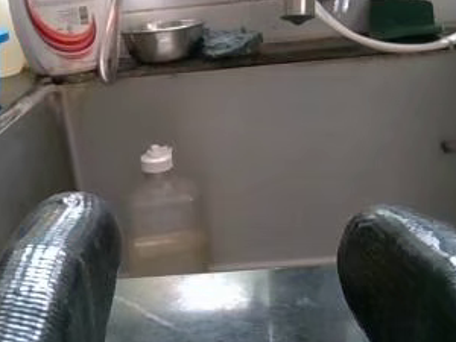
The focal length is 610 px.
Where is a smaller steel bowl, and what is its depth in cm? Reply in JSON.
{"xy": [157, 43], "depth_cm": 58.5}
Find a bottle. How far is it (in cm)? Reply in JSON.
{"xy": [164, 237], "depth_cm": 57.5}
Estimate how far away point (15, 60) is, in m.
0.605
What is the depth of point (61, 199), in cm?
10.1
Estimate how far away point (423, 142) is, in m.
0.602
